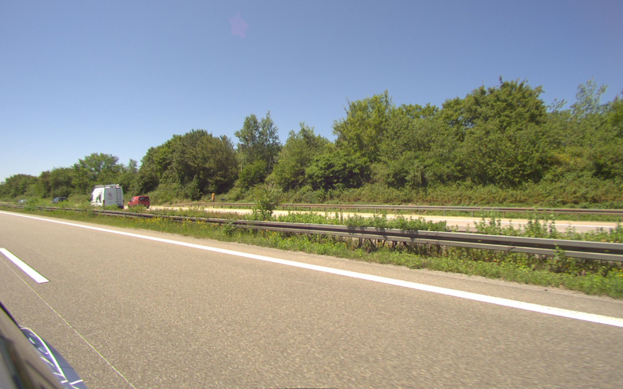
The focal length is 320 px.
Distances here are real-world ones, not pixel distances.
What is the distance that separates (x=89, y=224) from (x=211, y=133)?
1570 inches

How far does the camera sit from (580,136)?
28172mm

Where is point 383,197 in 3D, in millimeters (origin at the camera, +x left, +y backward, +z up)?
(-7904, -33329, -402)

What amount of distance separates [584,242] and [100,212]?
25290mm

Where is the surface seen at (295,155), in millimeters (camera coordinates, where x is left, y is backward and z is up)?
(1482, -42657, 4841)

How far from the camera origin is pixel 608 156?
75.7 feet

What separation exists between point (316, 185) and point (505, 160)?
19.9m

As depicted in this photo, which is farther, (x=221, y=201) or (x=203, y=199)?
(x=203, y=199)

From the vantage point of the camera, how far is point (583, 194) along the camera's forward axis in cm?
2274

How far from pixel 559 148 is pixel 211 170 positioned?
47604mm

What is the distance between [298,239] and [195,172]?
52.5m

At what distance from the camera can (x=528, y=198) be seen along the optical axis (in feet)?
81.9

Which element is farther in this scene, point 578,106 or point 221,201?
point 221,201

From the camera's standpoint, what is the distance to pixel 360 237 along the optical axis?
8686 millimetres

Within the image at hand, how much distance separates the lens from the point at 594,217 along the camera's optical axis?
69.1 ft

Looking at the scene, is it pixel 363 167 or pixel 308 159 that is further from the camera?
pixel 308 159

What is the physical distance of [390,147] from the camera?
119 feet

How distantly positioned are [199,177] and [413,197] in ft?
127

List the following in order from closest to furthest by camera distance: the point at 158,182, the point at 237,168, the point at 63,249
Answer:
the point at 63,249
the point at 237,168
the point at 158,182

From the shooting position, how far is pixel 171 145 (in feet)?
237

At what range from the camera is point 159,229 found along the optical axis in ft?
47.2

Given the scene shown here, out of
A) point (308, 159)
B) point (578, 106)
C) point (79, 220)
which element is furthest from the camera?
point (308, 159)

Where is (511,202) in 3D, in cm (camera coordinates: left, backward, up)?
(-1623, -2567, -68)
